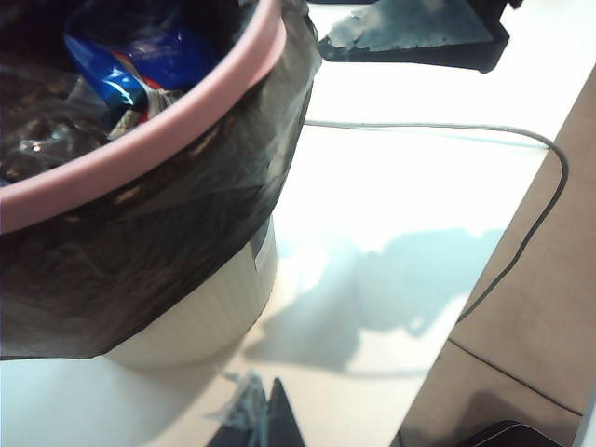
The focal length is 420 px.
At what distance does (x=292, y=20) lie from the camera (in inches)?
8.39

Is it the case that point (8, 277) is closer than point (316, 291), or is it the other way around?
point (8, 277)

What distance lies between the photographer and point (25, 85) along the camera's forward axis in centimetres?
16.3

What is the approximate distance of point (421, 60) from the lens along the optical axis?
0.601ft

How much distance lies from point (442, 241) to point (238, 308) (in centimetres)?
21.2

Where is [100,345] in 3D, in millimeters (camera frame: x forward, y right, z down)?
(225, -109, 64)

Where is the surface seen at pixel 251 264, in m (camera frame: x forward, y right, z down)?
(0.308, -0.039, 0.029)

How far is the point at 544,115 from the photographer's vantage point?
19.93 inches

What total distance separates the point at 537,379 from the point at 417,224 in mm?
913

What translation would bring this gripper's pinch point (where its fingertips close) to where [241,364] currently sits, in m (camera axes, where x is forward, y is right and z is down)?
(0.268, -0.046, 0.082)

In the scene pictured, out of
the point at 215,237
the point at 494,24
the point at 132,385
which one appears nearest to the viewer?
the point at 494,24

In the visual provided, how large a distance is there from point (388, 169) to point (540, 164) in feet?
0.535

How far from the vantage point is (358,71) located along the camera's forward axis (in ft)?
1.905

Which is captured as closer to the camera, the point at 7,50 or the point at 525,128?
the point at 7,50

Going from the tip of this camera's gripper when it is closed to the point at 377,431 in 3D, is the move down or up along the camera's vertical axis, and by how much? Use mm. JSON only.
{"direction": "down", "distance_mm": 121}

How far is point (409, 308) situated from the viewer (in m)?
0.381

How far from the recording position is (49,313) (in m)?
0.177

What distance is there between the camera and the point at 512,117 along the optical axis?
508mm

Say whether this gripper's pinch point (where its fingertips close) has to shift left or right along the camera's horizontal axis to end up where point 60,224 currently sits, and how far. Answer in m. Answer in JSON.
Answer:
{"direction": "left", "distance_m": 0.074}

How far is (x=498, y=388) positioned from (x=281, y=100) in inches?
44.96

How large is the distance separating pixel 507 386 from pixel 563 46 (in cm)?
86.0

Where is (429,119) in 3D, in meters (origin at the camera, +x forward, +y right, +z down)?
(0.516, 0.151, -0.128)

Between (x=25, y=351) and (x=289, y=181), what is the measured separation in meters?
0.315

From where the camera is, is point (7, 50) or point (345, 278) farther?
point (345, 278)

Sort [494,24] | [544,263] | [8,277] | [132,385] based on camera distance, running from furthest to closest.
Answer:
1. [544,263]
2. [132,385]
3. [494,24]
4. [8,277]

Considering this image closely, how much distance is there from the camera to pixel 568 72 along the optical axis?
0.548 meters

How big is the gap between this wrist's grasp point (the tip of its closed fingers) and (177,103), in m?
0.103
